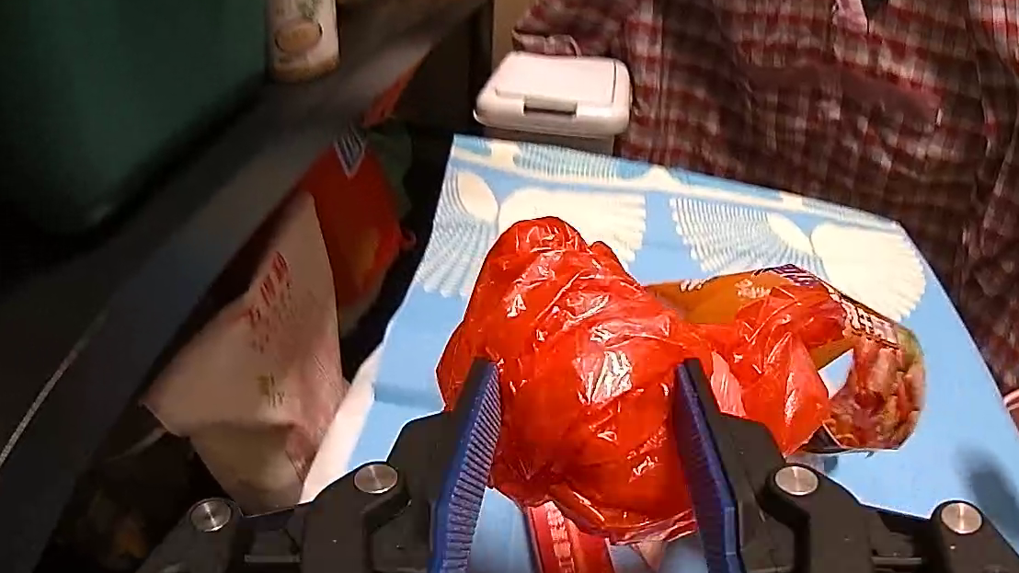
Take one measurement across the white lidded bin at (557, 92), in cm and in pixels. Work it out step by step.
Real size ≈ 18.8 cm
Opposite edges: (486, 83), (630, 110)
Apparent size = sqrt((630 - 486)^2 + (110 - 83)^2) = 147 px
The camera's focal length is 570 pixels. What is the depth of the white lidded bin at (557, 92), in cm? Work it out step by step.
Depth = focal length * real size / apparent size = 570 * 18.8 / 147 = 72.9 cm
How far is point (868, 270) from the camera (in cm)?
48.8
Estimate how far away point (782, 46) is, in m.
0.747
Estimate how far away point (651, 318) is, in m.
0.126
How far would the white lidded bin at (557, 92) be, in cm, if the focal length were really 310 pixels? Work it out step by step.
Depth = focal length * real size / apparent size = 310 * 18.8 / 147 = 39.6 cm
